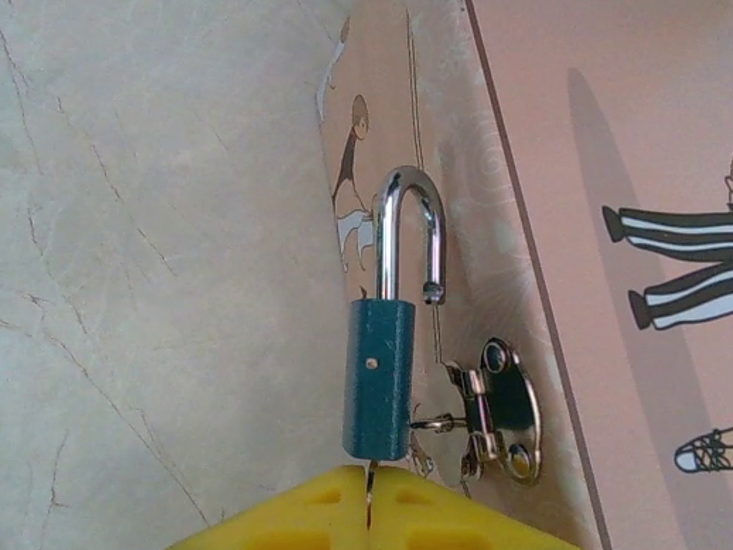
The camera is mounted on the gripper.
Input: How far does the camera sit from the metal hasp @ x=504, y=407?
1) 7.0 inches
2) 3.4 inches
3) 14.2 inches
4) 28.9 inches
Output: 2)
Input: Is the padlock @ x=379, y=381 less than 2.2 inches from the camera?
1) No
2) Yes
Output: 1)
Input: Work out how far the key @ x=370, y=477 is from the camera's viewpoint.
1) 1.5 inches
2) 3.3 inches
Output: 2)
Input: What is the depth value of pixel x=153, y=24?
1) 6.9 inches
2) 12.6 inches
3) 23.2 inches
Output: 1)
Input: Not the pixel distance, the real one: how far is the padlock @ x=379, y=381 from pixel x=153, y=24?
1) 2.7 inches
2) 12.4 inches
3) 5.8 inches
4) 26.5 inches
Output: 3)
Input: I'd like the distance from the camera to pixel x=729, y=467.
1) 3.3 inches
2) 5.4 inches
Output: 1)
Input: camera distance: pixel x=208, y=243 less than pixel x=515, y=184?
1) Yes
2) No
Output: 2)
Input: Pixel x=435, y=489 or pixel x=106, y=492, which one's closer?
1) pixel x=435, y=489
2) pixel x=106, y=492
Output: 1)
